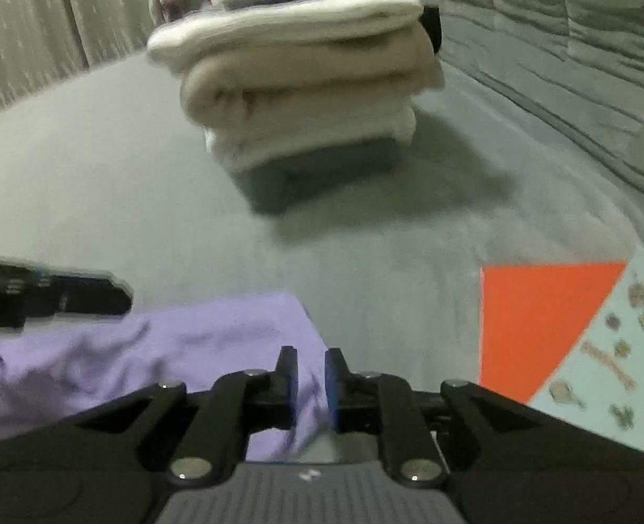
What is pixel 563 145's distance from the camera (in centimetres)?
31.7

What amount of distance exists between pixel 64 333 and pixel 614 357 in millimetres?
342

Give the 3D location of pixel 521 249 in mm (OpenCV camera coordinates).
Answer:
(136, -8, 244)

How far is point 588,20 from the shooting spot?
0.263 meters

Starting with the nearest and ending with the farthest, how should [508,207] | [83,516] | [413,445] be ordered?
1. [83,516]
2. [413,445]
3. [508,207]

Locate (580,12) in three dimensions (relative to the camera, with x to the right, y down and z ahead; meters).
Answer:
(0.259, -0.244, 0.266)

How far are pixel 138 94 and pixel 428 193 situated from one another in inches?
26.54

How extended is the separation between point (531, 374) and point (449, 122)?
29.8 centimetres

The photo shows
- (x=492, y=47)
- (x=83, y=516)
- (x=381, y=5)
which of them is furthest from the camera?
(x=492, y=47)

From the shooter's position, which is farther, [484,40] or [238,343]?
[484,40]

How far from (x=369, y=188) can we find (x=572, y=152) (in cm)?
20.1

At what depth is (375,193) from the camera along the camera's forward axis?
319 mm

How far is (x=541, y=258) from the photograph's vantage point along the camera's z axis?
235 mm

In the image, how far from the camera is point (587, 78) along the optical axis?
0.961 ft

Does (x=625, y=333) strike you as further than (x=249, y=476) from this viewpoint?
Yes

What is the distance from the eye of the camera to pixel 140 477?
50 mm

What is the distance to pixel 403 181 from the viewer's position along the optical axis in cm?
32.6

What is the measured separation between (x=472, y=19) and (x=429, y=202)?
369 mm

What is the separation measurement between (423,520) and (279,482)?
21 mm

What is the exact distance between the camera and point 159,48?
209 millimetres

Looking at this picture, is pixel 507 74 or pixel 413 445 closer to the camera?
pixel 413 445

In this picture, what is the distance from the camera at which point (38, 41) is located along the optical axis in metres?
1.686

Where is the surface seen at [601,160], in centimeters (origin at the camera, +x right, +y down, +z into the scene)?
(25.4, -9.0, 28.2)
